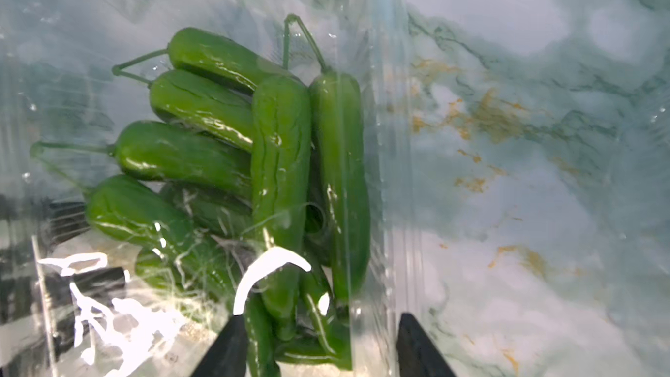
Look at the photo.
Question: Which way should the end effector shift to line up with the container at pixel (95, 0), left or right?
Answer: left

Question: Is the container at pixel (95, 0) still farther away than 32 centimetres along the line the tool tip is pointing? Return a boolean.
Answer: false

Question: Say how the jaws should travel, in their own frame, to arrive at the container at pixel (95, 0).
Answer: left by 12.3 centimetres; up by 7.3 centimetres; forward by 13.6 centimetres

